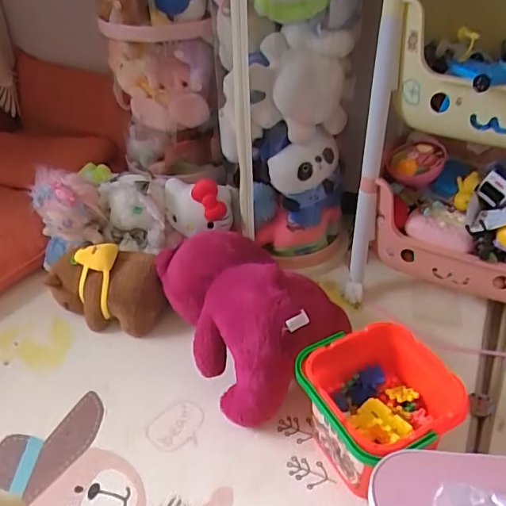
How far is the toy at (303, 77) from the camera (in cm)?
85.1
